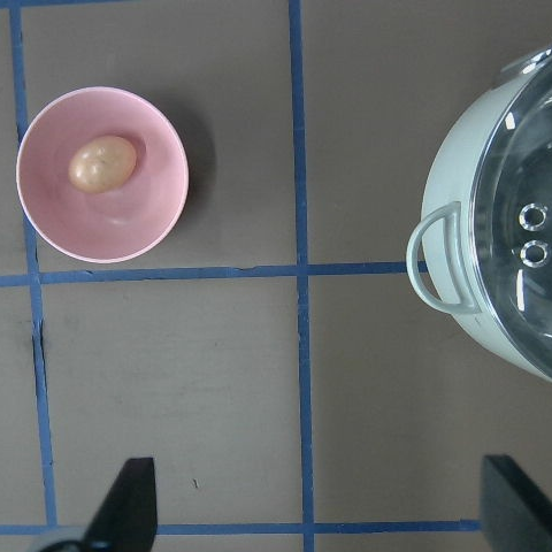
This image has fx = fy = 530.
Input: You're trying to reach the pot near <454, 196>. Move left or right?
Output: right
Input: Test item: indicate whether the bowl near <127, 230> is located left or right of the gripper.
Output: left
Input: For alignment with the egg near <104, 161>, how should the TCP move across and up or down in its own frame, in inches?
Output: left: 6.0 inches, up: 4.9 inches
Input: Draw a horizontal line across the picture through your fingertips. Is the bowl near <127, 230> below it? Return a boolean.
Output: false
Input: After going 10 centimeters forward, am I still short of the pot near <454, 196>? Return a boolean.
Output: true
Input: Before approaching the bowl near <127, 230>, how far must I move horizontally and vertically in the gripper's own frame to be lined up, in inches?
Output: left: 5.4 inches, up: 2.6 inches
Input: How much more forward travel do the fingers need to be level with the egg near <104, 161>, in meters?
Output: 0.292 meters
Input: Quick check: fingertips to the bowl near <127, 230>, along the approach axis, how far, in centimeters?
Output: 30.3 centimeters
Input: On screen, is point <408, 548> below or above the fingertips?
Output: below
